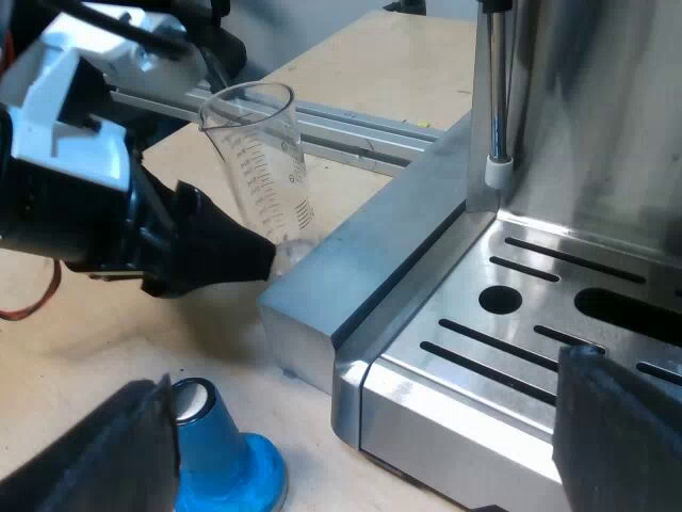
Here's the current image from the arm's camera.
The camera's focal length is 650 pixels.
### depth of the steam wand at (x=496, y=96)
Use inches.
11.5 inches

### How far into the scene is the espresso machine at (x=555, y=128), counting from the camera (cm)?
29.2 centimeters

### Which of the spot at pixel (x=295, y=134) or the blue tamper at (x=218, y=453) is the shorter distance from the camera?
the blue tamper at (x=218, y=453)

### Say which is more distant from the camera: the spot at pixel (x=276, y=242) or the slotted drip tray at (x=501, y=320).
the spot at pixel (x=276, y=242)

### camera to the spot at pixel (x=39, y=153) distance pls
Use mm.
271 millimeters

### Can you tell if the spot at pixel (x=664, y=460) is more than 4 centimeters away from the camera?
yes

